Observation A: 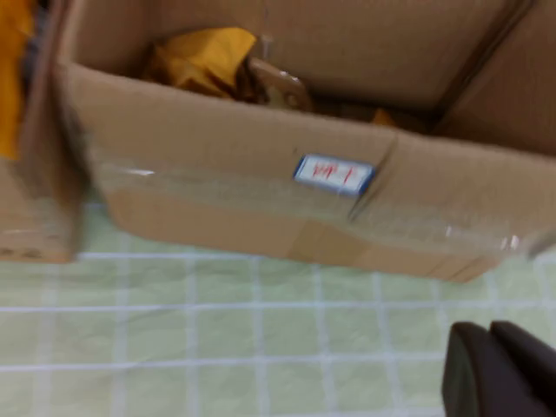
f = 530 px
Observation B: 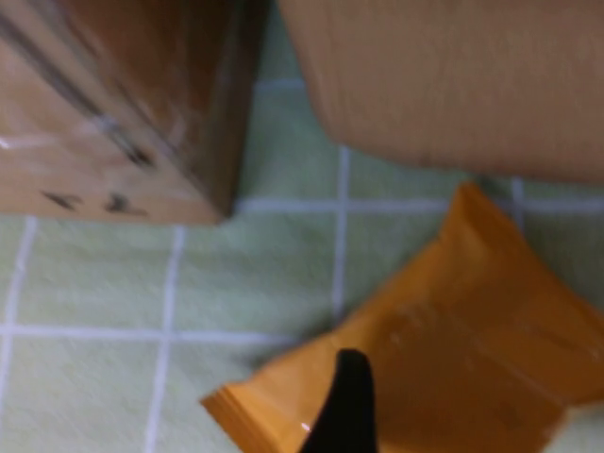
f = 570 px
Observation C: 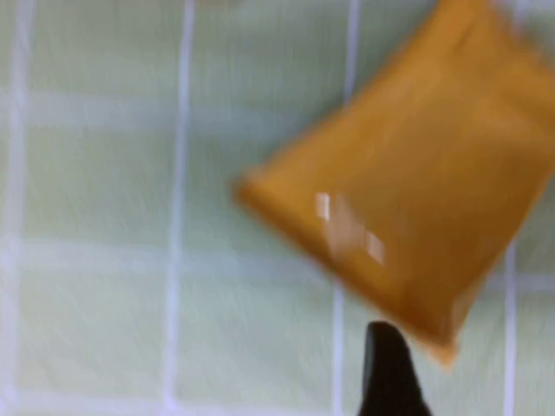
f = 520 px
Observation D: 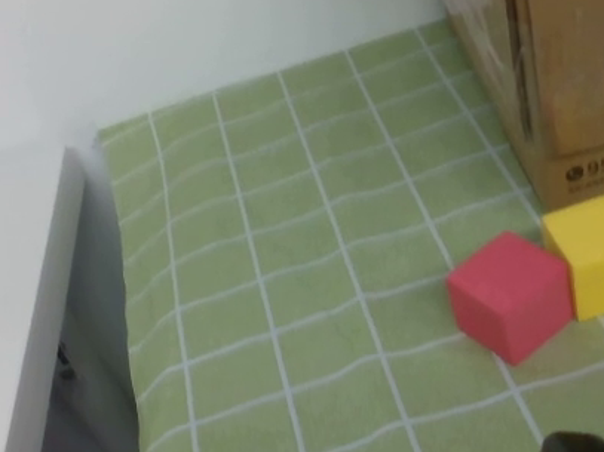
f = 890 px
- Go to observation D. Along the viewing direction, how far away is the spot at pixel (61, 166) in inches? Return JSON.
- {"answer_in": 27.5}
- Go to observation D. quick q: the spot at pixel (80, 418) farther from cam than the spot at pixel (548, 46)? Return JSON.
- {"answer": true}
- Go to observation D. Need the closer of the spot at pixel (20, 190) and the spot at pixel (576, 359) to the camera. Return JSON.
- {"answer": "spot at pixel (576, 359)"}
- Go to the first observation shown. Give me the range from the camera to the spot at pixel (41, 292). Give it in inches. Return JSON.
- {"answer_in": 14.5}
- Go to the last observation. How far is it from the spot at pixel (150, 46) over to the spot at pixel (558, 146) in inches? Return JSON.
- {"answer_in": 13.5}
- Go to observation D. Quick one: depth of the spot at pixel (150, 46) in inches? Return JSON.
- {"answer_in": 26.9}
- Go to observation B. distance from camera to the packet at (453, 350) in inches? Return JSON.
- {"answer_in": 5.9}
